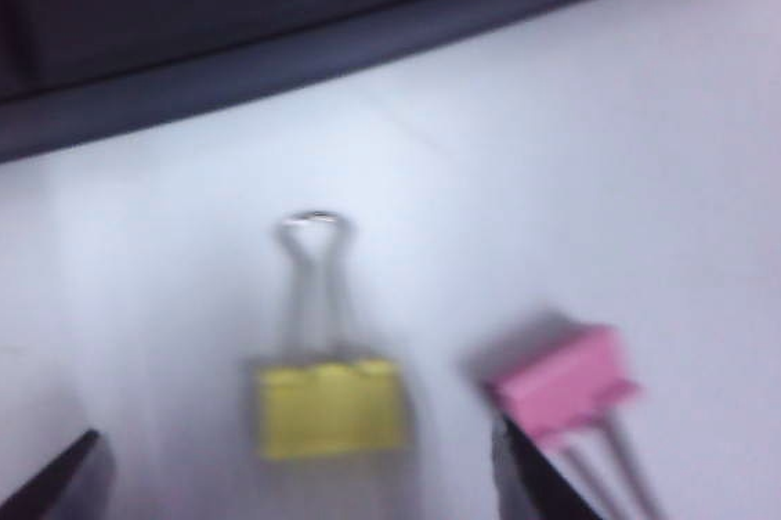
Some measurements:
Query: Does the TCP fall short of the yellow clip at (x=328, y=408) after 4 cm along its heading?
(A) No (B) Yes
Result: (A)
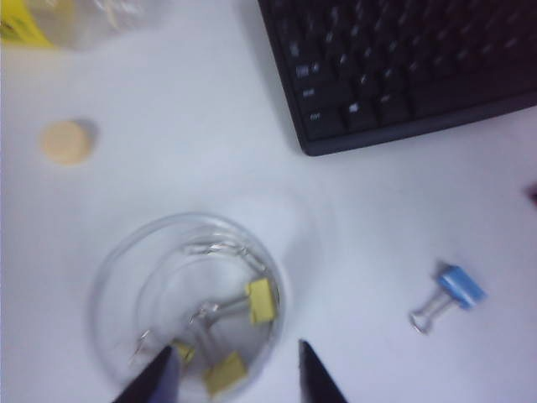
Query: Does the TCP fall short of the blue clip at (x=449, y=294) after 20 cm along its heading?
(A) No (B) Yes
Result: (A)
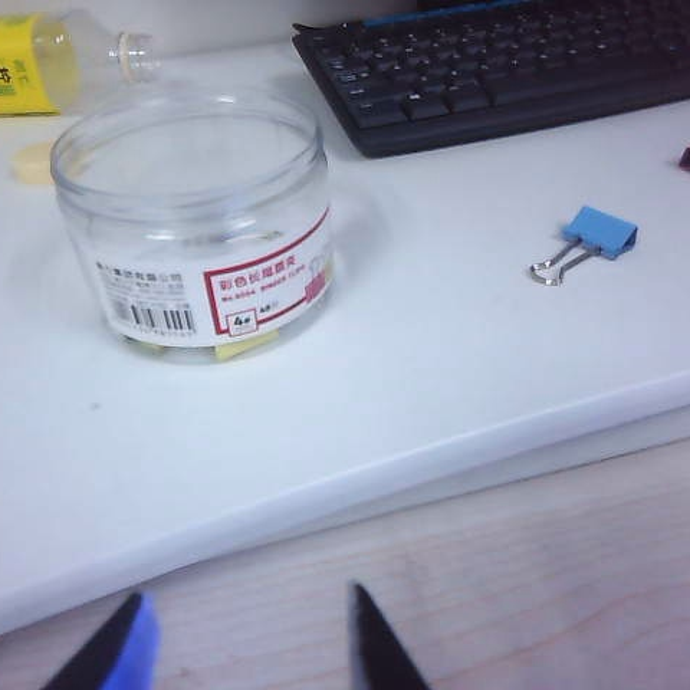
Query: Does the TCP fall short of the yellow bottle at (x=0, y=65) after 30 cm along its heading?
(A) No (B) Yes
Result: (B)
